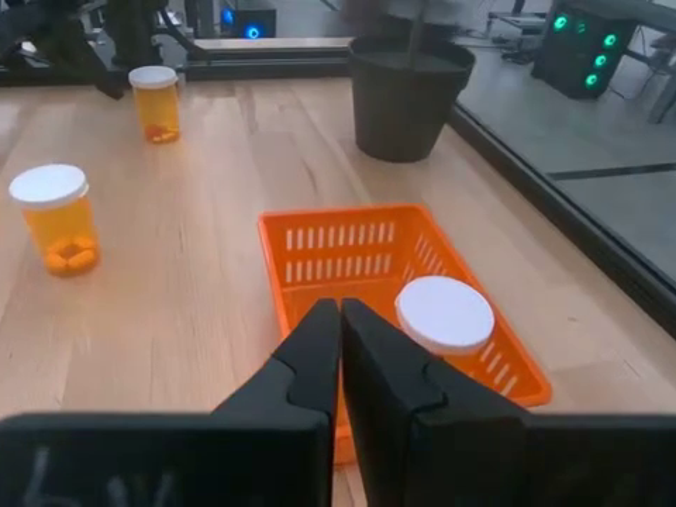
### Does the spot at pixel (71, 51) sit beyond the 0.86 metres mark from the camera?
[A] Yes [B] No
B

### Work out how far the spot at pixel (321, 264) is from the camera's viewpoint.
[A] 0.083 metres [B] 0.313 metres [C] 0.201 metres [D] 0.130 metres
B

### What's the range from the camera to the spot at pixel (349, 158)?
[A] 0.782 metres [B] 0.468 metres
B

### camera distance: the spot at pixel (262, 271) less than the spot at pixel (13, 58)?
[A] No [B] Yes
B

### The spot at pixel (111, 149) or the spot at pixel (318, 124): which one is farther away from the camera?
[A] the spot at pixel (111, 149) [B] the spot at pixel (318, 124)
B

### Measure the straight-line distance from the spot at pixel (349, 158) to the spot at pixel (262, 271).
[A] 0.190 metres [B] 0.382 metres
A

### Please compute the straight-line distance between the spot at pixel (321, 264) and the spot at pixel (13, 58).
[A] 1.546 metres [B] 0.874 metres [C] 0.494 metres
C

